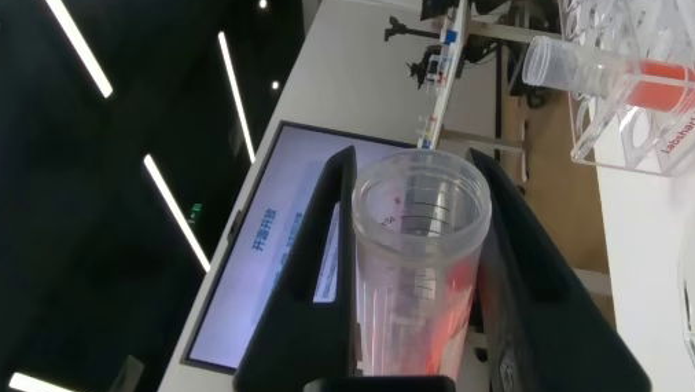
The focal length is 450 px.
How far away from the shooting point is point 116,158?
12.803 ft

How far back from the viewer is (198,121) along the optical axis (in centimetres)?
476.9

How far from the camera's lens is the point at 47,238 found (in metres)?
3.47

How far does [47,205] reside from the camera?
3.45 metres

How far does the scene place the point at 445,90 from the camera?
2546 mm

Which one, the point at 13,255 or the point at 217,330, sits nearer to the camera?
the point at 217,330

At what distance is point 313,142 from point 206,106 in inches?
73.00

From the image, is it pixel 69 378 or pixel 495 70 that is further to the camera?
pixel 495 70

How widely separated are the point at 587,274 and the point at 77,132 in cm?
370.2

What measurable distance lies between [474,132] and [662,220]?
4.08 metres

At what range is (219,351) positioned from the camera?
2768 millimetres

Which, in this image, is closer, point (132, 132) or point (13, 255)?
point (13, 255)

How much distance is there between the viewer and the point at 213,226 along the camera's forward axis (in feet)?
16.23

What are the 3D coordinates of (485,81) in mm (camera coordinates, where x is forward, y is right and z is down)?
(4515, 1446, -1191)

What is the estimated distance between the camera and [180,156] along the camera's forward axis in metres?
4.63

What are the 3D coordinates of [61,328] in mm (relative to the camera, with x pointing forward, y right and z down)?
(3709, -2292, 1056)

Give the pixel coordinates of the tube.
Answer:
(415, 279)

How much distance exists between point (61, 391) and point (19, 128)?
212.2cm
